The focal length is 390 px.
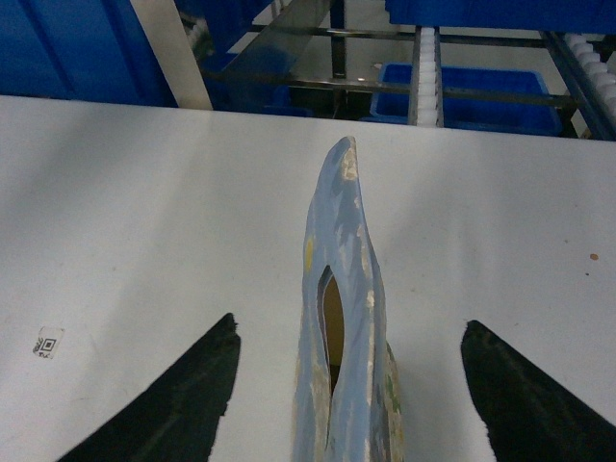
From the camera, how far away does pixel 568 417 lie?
0.07 m

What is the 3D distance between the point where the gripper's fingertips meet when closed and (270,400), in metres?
0.14

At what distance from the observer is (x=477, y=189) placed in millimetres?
295

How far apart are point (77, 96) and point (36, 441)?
15.52 inches

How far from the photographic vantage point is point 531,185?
295 mm

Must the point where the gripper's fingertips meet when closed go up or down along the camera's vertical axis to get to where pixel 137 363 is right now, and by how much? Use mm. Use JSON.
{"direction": "down", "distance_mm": 59}

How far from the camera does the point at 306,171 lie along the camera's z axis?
12.42 inches

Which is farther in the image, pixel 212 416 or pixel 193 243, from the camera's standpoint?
pixel 193 243

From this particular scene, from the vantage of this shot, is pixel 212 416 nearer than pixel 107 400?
Yes

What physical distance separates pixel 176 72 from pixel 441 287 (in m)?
0.29

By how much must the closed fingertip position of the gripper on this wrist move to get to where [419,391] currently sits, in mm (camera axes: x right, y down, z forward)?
(51, 66, 120)

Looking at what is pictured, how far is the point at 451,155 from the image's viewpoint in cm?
32.1

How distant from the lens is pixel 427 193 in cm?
29.2

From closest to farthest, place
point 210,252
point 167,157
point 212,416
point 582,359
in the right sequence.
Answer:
point 212,416
point 582,359
point 210,252
point 167,157

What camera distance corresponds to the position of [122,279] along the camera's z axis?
0.900 ft

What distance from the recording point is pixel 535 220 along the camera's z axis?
0.898 ft

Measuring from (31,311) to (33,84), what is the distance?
332 mm

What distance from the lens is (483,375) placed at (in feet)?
0.29

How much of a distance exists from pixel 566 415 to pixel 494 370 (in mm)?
17

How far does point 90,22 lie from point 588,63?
634mm

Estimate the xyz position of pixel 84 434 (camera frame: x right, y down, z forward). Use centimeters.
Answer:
(-12.1, 10.4, 20.0)

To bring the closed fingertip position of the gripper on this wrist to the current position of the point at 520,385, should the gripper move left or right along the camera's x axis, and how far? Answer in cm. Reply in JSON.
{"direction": "right", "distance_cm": 3.1}

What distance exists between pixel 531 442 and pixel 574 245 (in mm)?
234

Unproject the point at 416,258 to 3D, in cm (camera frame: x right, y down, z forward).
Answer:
(6.7, 1.4, 25.7)

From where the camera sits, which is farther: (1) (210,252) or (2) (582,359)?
(1) (210,252)

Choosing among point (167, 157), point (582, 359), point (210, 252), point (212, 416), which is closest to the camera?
point (212, 416)

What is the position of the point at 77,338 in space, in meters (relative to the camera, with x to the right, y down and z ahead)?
(-0.161, 0.068, 0.258)
